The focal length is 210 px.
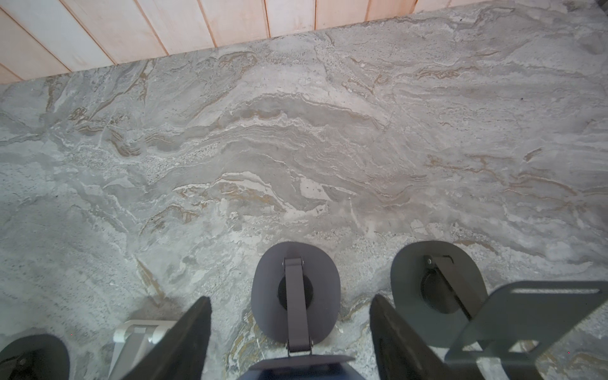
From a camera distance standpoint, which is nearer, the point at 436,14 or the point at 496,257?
the point at 496,257

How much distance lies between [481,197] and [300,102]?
218 mm

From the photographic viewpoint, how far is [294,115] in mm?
259

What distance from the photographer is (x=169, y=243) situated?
0.222m

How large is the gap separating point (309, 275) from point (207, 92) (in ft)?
0.794

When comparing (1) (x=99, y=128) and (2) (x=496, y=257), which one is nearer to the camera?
(2) (x=496, y=257)

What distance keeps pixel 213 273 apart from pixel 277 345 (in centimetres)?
8.5

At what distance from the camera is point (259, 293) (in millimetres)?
202

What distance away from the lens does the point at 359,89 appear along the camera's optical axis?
0.867 feet

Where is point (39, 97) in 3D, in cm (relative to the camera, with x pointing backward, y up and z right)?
(-29.5, 11.7, -34.7)

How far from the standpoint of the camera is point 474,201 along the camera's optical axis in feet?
0.705

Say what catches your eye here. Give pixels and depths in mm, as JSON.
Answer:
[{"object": "empty dark stand", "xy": [411, 279], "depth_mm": 196}]

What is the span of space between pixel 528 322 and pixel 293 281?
146mm

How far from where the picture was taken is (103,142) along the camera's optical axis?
265 mm

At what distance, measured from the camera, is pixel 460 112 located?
0.806 ft

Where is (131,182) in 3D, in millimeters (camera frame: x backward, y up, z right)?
(-246, 4, -182)

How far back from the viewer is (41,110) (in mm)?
287

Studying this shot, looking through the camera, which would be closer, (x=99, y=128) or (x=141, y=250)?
(x=141, y=250)
